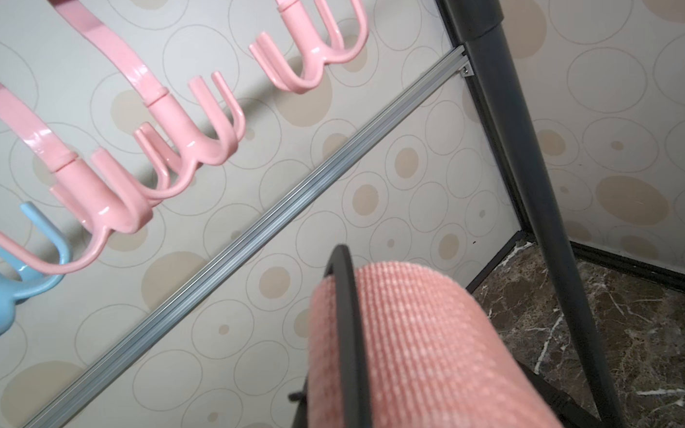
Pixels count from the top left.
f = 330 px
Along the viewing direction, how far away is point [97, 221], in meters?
About 0.131 m.
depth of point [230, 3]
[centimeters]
Close to 45.2 cm.
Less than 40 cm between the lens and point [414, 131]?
no
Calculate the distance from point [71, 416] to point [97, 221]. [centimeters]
roughly 50.4 cm
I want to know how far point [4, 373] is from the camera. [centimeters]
Somewhere near 43.6 cm.
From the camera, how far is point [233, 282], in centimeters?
I'd estimate 55.4 cm.
